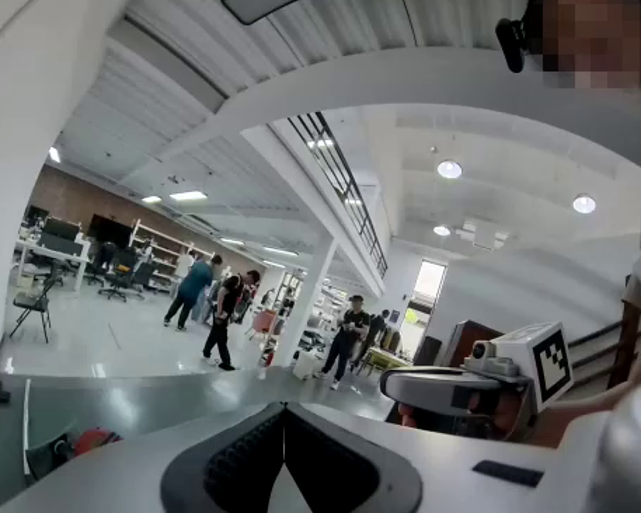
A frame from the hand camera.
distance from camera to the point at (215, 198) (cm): 425.3
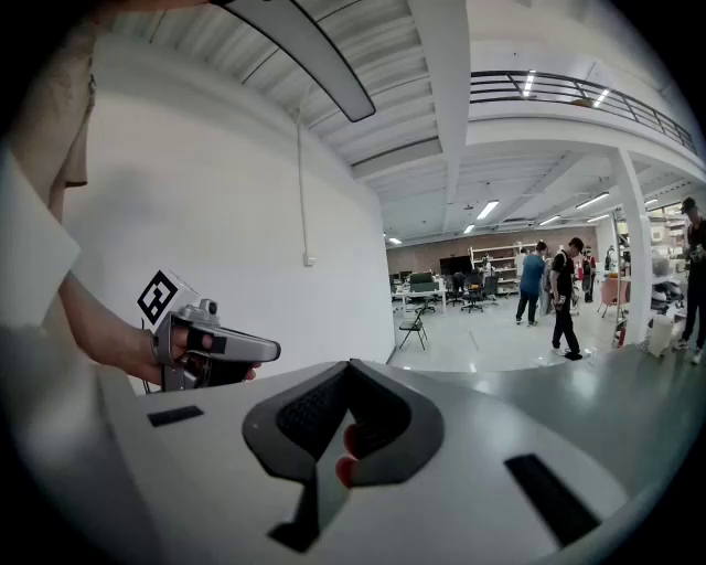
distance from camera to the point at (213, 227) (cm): 59.8
